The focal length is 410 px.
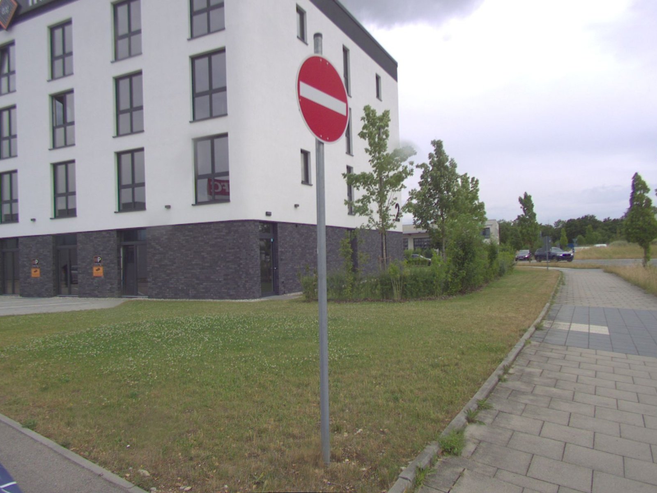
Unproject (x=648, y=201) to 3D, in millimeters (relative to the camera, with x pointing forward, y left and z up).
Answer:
(25506, -18735, 2604)

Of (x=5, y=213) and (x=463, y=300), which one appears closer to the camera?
(x=463, y=300)

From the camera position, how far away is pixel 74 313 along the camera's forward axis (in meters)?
12.7

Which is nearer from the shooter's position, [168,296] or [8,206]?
[168,296]

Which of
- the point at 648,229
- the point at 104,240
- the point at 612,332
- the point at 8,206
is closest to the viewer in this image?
the point at 612,332

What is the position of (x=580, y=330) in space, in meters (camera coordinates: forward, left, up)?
(7.63, -4.47, -1.45)

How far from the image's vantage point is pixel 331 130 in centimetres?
283

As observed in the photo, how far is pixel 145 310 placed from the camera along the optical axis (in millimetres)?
12579

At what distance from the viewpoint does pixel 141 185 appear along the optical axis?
653 inches

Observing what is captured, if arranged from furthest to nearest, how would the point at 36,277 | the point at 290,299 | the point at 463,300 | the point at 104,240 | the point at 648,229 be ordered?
the point at 648,229 → the point at 36,277 → the point at 104,240 → the point at 290,299 → the point at 463,300

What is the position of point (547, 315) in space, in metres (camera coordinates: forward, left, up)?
(9.08, -4.64, -1.42)

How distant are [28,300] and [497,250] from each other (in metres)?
22.1

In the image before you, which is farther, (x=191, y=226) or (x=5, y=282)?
(x=5, y=282)

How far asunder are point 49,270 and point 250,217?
10.9 meters

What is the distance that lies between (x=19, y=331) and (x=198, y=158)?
894cm

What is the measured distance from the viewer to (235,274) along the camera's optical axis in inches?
585

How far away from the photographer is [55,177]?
731 inches

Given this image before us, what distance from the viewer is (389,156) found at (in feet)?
43.2

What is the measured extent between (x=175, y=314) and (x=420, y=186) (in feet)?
42.5

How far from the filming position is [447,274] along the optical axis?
12.9 meters

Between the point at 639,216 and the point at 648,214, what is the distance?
0.40 meters

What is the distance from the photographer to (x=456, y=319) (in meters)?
8.54

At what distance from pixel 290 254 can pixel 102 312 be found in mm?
7329
